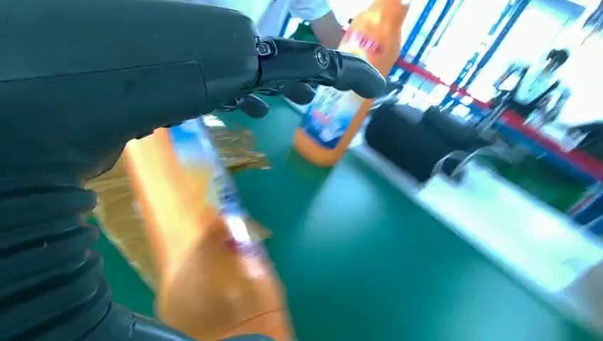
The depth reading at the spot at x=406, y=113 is 67 cm.
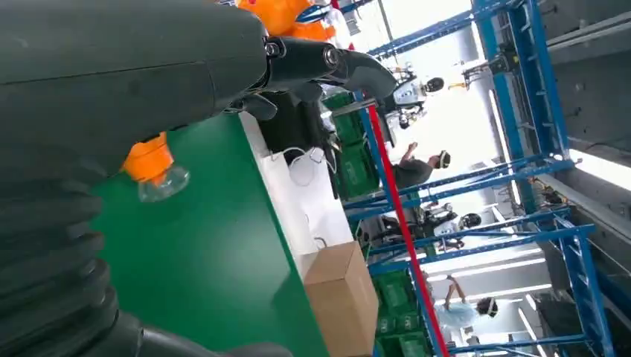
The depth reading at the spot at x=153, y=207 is 42 cm.
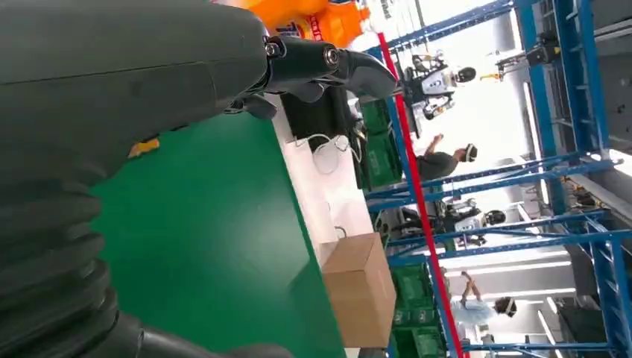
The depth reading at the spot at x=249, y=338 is 48 cm.
